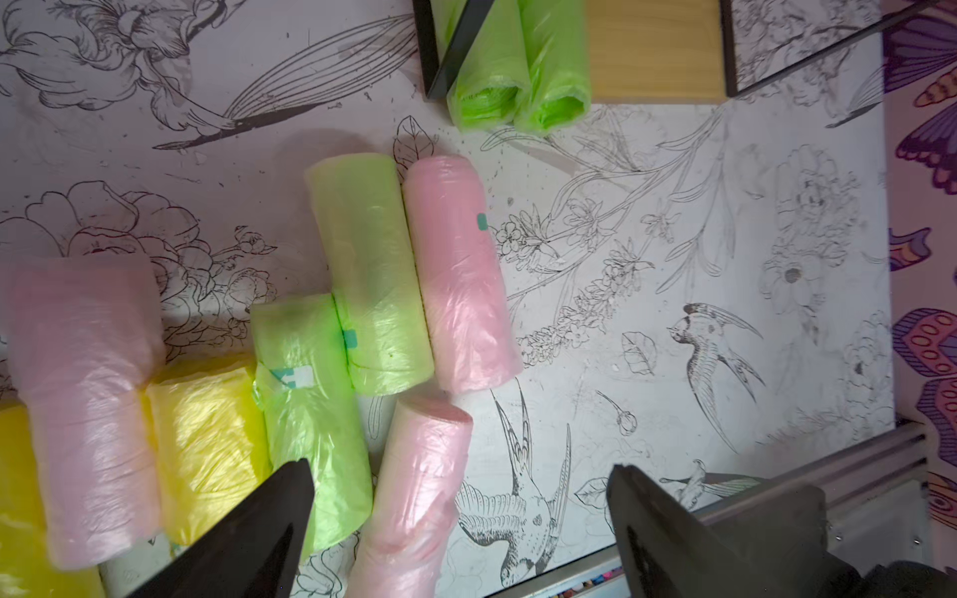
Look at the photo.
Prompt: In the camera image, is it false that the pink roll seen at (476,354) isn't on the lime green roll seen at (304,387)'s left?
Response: no

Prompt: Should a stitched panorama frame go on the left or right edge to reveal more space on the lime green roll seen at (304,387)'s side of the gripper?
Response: left

